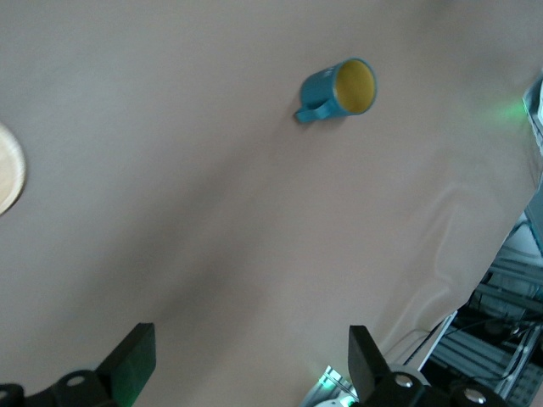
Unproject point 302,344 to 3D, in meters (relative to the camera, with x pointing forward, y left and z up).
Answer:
(0.613, -0.053, -0.257)

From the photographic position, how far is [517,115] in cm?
84.0

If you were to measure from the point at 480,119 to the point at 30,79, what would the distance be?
87.0 centimetres

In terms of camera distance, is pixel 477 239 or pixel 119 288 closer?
pixel 119 288

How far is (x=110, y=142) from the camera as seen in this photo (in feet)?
1.40

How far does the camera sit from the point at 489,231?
84.6 centimetres

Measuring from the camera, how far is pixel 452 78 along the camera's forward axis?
711 millimetres

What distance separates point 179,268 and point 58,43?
1.066ft

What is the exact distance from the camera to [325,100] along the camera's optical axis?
0.48m

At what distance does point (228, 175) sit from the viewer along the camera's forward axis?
0.51 meters

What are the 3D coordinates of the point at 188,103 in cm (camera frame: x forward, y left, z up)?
(46.6, 12.1, 14.8)

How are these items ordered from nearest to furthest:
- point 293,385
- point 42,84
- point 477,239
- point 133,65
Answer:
point 42,84 < point 133,65 < point 293,385 < point 477,239

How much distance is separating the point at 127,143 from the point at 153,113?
0.05m

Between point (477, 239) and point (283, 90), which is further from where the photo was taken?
point (477, 239)

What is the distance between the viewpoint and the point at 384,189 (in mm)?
659

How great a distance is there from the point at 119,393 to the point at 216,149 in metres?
0.41

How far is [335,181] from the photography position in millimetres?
601

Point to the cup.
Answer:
[339, 89]
